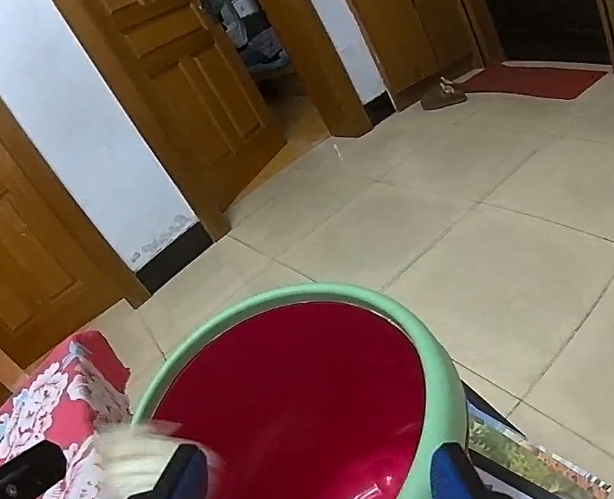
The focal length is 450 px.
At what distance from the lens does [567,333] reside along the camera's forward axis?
777 mm

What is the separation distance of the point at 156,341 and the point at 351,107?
1.444 metres

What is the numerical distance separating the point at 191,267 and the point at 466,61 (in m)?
1.947

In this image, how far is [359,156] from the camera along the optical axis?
1.984 metres

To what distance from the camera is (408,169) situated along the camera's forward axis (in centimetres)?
166.9

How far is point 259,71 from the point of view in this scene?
3.634 m

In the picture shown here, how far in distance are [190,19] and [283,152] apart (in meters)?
0.948

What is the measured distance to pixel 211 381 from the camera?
1.114ft

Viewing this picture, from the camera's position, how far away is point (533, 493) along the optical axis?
33.0cm

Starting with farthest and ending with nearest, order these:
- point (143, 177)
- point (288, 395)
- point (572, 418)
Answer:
1. point (143, 177)
2. point (572, 418)
3. point (288, 395)

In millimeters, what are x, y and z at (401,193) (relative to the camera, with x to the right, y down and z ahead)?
(327, -205, 1539)

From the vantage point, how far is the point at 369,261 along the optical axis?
129.2cm

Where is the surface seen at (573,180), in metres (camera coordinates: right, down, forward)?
(0.788, -0.243, 1.163)

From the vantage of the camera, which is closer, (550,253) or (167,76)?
(550,253)

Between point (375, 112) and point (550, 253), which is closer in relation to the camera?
point (550, 253)

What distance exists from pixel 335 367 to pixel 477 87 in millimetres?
2207

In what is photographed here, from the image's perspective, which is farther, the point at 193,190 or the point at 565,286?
the point at 193,190

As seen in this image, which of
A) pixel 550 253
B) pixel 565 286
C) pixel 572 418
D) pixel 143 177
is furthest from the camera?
pixel 143 177

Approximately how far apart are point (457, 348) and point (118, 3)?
6.705 feet

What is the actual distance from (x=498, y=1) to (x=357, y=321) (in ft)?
8.615

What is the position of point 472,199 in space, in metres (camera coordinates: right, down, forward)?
(0.506, -0.169, 1.313)

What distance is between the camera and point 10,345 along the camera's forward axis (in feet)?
6.280

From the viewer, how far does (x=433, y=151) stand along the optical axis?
169.8cm
